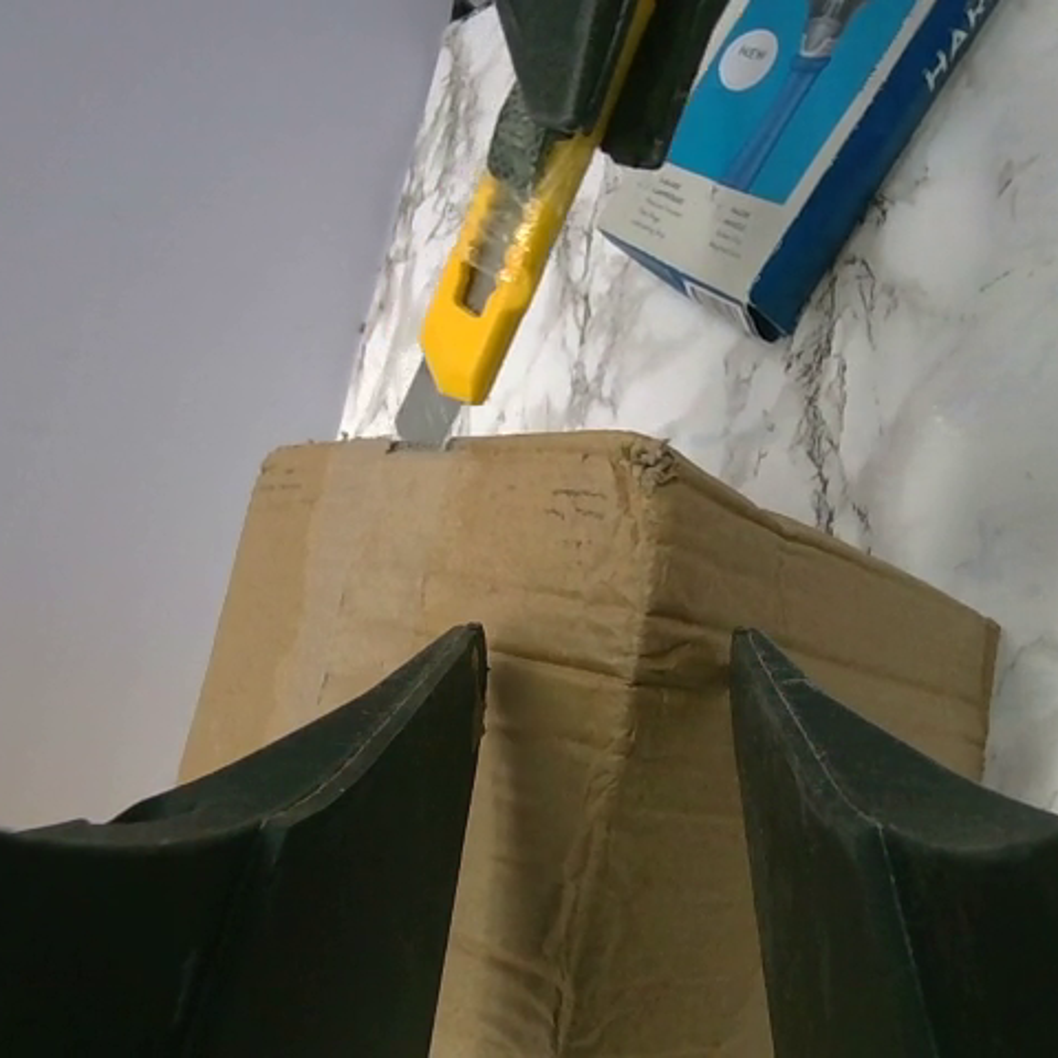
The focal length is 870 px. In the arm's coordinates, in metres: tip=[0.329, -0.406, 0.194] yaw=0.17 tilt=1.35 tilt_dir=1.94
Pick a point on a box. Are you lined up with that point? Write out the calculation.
Box: pixel (810, 98)
Spot straight below the gripper: (606, 648)
Error right in the image: about -0.013 m, ignoring height (the point only appears right of the landing spot because of the viewpoint)
Error up in the image: about 0.262 m
Image right, in the arm's axes = (cos(yaw), sin(yaw)) = (cos(0.17), sin(0.17)) = (0.986, 0.169)
Image up, in the arm's axes = (-sin(yaw), cos(yaw)) = (-0.169, 0.986)
Move = error right * image right + error up * image up = -0.013 * (0.986, 0.169) + 0.262 * (-0.169, 0.986) = (-0.057, 0.256) m
Goal = tip + move = (0.329, -0.406) + (-0.057, 0.256) = (0.272, -0.150) m
Length of the move = sqrt((-0.057)^2 + 0.256^2) = 0.262 m
Lined up (within 0.02 m)? 0.262 >= 0.02, so no
